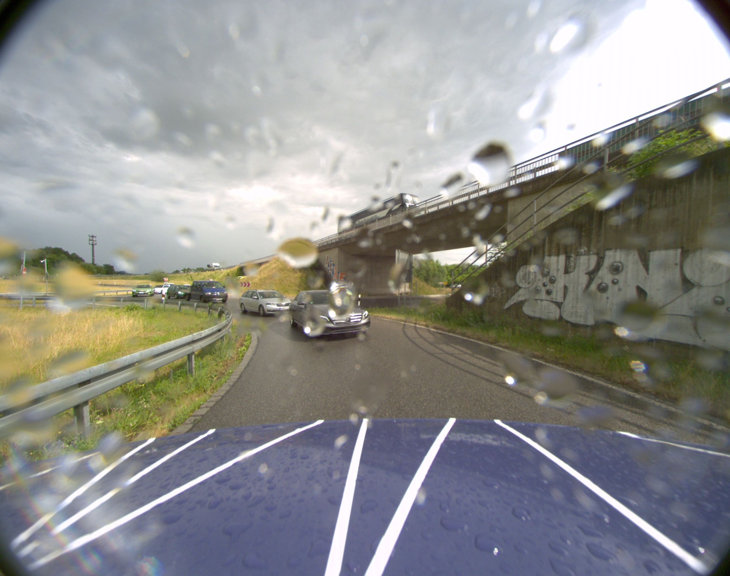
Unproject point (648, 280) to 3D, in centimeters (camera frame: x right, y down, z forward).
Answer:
(567, -21, 515)

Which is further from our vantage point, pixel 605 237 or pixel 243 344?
pixel 243 344

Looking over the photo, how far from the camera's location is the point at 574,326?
6.56 m

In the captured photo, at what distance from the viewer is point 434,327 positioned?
9.38m

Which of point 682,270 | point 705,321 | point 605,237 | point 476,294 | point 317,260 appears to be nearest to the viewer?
point 705,321

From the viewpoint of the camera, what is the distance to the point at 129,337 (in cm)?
904

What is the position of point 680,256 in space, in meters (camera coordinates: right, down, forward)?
(5.77, -0.63, 4.71)

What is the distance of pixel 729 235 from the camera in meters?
4.12

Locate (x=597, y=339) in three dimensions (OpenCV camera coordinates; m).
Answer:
(5.40, 1.13, 5.99)

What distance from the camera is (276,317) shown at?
564 inches

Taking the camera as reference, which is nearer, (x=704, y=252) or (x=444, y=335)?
(x=704, y=252)

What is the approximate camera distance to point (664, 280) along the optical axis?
4.90 m

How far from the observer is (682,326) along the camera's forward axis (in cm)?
466

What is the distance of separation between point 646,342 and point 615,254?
1.95 meters

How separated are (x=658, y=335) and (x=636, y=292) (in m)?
0.92

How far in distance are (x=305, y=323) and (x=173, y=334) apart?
550 cm

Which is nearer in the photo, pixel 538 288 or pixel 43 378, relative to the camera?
pixel 43 378

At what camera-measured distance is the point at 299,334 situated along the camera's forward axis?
9097mm

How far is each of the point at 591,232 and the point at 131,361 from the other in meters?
11.8

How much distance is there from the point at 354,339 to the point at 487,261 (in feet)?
20.0

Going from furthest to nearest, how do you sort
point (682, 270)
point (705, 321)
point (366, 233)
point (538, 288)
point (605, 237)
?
1. point (366, 233)
2. point (538, 288)
3. point (605, 237)
4. point (682, 270)
5. point (705, 321)

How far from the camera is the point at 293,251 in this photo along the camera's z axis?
38457 mm

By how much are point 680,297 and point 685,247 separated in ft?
3.01
